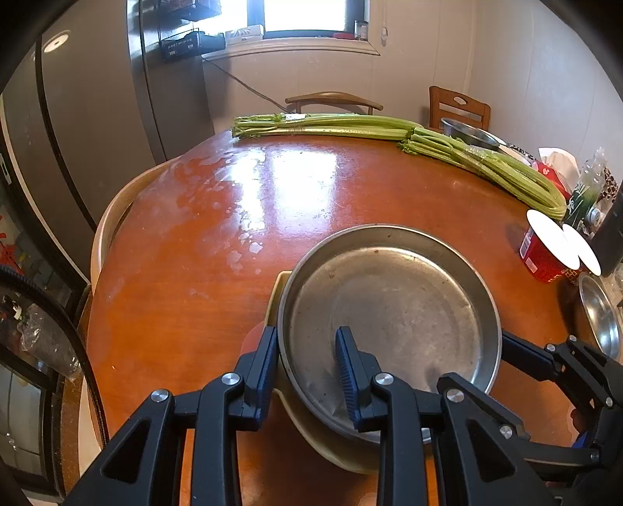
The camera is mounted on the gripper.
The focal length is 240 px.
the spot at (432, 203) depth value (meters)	0.289
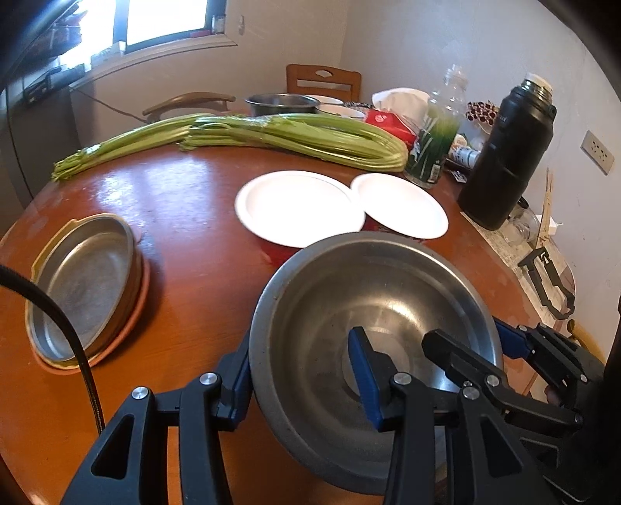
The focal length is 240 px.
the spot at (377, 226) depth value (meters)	0.208
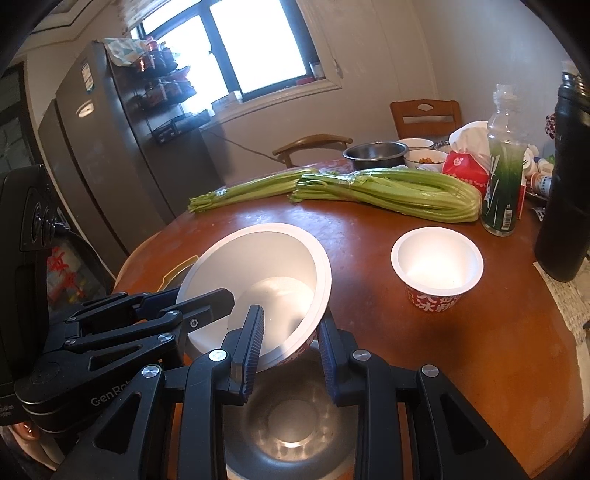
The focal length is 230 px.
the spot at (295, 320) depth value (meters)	0.152
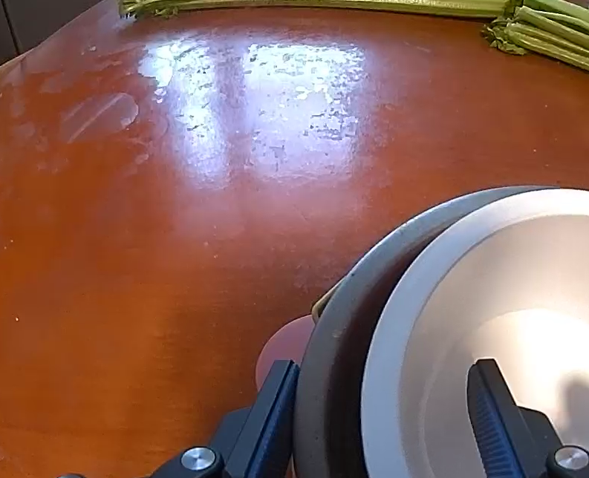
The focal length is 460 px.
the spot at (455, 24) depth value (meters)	0.370
